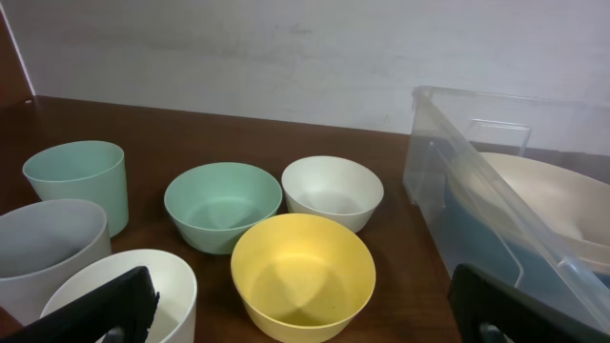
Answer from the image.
Question: To remove the mint cup @ (74, 171) from the shot by discarding one half, left or right, which half goes?
Answer: Left.

Question: If the white cup @ (53, 232) were dragged vertically to the bottom of the photo, would the bottom-right quarter contain it?
Answer: No.

